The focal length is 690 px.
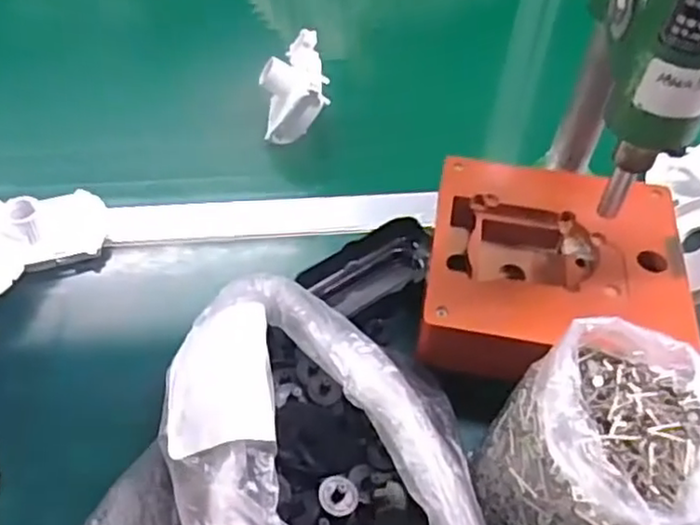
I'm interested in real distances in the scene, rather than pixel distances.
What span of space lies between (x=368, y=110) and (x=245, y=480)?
1.32 m

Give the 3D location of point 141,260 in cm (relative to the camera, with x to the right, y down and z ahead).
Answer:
(-15.4, -0.2, 50.6)

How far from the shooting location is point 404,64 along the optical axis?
1.48 m

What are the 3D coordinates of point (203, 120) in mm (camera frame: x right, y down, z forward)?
(-428, -414, 2000)

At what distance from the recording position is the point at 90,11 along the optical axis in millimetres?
1794

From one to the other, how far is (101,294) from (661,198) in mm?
385

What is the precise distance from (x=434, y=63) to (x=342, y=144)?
12.05 inches

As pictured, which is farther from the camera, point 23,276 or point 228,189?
point 228,189

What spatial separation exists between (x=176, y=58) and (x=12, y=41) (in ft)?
1.40

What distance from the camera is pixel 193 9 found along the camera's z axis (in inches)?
74.63

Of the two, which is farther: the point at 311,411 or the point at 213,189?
the point at 213,189

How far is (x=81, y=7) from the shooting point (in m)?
1.77

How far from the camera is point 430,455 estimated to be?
0.34m

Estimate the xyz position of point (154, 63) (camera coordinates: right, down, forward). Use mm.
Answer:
(-546, -557, 1912)

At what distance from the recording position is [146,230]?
53.3 centimetres

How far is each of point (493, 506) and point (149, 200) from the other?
184.2 cm

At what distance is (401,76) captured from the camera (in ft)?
4.91

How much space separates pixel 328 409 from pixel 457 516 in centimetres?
9.4

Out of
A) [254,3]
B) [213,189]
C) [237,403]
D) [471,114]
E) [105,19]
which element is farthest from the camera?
[213,189]

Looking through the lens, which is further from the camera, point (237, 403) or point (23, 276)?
point (23, 276)

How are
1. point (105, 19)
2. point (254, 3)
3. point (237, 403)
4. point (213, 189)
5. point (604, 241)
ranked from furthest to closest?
point (213, 189) > point (105, 19) > point (254, 3) > point (604, 241) > point (237, 403)

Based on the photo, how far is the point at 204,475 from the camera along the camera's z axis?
0.33 m

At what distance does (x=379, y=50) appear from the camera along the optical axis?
1493 millimetres
